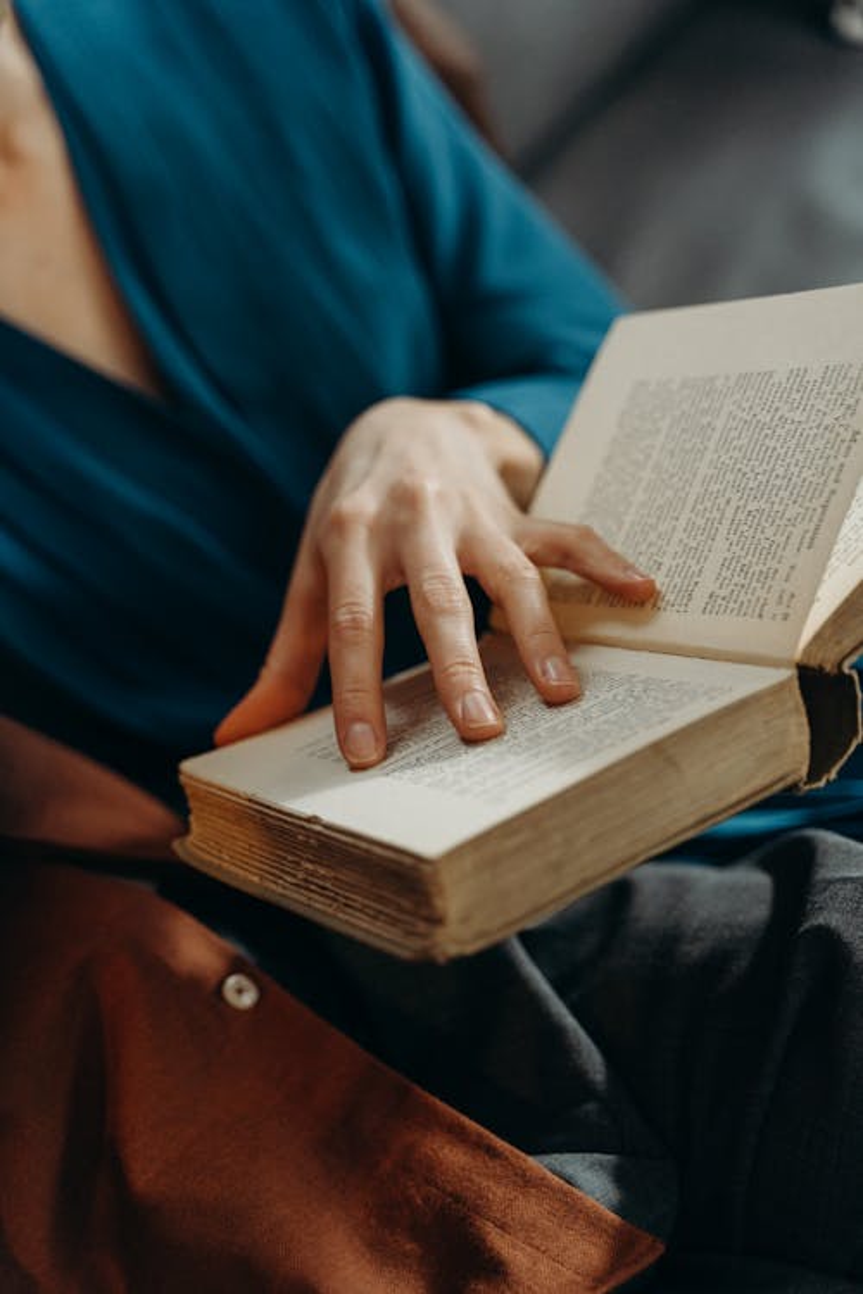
Would you say the point at (378, 515) is behind the book page at (487, 772), depth-wise, from the camera's view?

yes

So how far away from us is the point at (97, 427) in this picture? Use a full sentence.

Looking through the camera, the point at (97, 427) is about 80.1 centimetres away.

From where this photo was taken, how far away is the point at (601, 623)? Use a full sentence.

The depth of the point at (601, 623) is 60.9 centimetres.

Report the depth value at the point at (556, 690). Use a full sentence.

The camera sees the point at (556, 690) at a depth of 57.1 centimetres.

